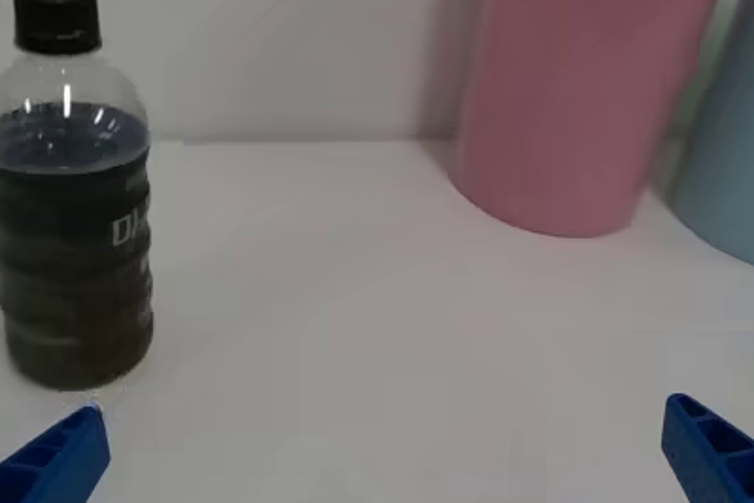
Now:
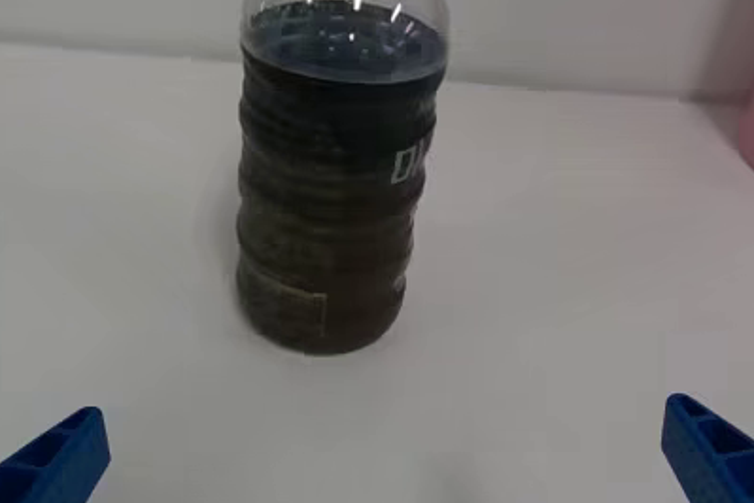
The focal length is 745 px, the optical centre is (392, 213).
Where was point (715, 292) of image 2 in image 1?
[418, 295]
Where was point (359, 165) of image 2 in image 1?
[84, 233]
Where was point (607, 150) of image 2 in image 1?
[341, 187]
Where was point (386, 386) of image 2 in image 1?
[140, 406]
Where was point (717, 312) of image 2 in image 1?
[417, 311]
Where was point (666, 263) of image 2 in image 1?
[381, 277]
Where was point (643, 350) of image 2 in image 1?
[355, 348]
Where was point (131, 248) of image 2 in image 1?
out of view
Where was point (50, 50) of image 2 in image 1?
out of view
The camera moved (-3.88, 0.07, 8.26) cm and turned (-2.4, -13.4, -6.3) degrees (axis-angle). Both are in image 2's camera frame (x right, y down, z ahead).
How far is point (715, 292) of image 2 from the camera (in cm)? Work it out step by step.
In image 1: (418, 295)
Lens distortion: small
Without the rotation = (418, 295) rotated by (2.4, 13.4, 6.3) degrees = (588, 278)
Disparity in x = 588 − 715 = -127 px
Pixels from centre = 588 − 392 = 196 px
Depth = (focal length × move right − pixels from centre × move ahead) ÷ disparity = (745 × (-3.88) − 196 × 8.26) ÷ (-127) = (-2890.6 − 1618.96) ÷ (-127) = -4509.56 ÷ (-127) = 35.5 cm
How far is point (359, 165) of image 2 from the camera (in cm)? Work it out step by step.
In image 1: (84, 233)
Lens distortion: small
Without the rotation = (84, 233) rotated by (2.4, 13.4, 6.3) degrees = (274, 179)
Disparity in x = 274 − 359 = -85 px
Pixels from centre = 274 − 392 = -118 px
Depth = (focal length × move right − pixels from centre × move ahead) ÷ disparity = (745 × (-3.88) − (-118) × 8.26) ÷ (-85) = (-2890.6 − (-974.68)) ÷ (-85) = -1915.92 ÷ (-85) = 22.5 cm
